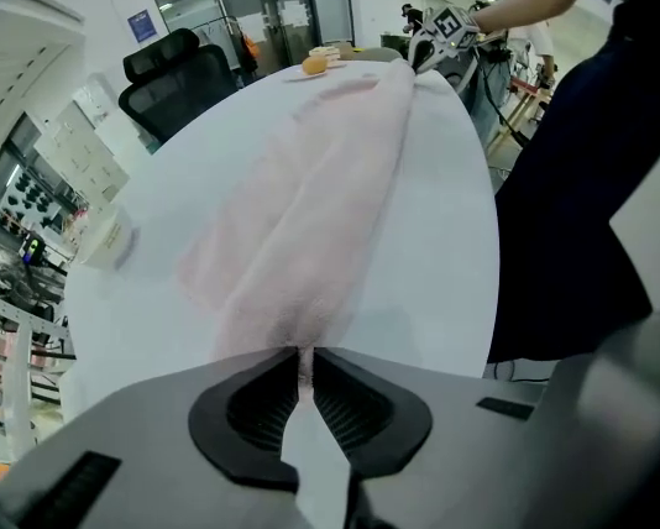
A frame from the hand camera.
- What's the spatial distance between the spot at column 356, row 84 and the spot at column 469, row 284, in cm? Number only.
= 46.3
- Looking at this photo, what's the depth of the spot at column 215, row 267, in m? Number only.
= 0.151
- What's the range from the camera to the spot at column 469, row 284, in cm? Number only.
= 13.4
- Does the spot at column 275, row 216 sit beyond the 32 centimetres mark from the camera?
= No
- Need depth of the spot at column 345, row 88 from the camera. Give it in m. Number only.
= 0.316
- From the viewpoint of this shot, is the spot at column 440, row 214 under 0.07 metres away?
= No
